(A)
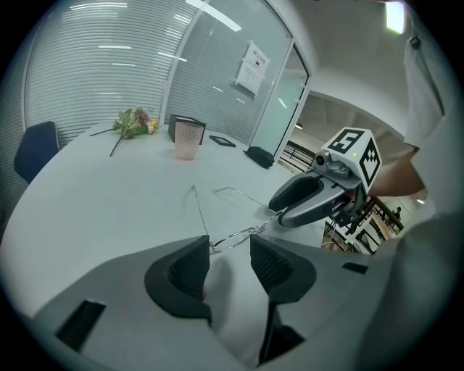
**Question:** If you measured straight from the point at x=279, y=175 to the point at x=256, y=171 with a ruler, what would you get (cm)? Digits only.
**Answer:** 14.3

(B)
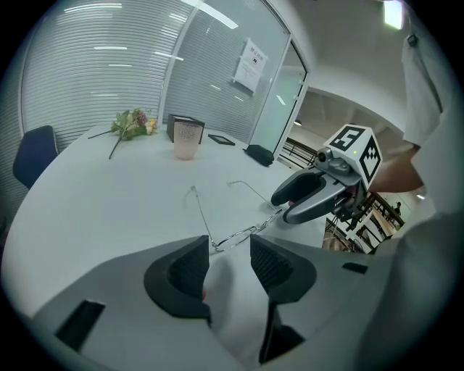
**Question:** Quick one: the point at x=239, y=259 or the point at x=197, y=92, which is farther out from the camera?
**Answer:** point at x=197, y=92

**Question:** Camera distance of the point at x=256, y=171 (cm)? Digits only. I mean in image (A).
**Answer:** 40.9

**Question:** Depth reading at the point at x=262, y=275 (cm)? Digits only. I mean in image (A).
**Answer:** 7.3

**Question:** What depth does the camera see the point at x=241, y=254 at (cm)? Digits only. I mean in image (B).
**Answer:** 13.0

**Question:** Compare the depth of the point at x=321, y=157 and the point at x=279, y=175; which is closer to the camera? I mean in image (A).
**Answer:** point at x=321, y=157

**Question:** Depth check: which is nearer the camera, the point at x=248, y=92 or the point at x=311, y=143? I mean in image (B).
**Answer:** point at x=248, y=92

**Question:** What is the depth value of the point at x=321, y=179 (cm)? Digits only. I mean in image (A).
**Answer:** 15.4

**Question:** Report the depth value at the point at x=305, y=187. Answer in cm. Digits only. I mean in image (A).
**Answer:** 17.7

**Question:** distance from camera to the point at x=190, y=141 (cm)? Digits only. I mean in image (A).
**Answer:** 27.1

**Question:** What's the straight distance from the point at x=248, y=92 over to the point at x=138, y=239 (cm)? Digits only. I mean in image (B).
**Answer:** 131.7

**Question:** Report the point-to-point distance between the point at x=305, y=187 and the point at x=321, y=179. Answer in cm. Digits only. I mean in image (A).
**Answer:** 3.2

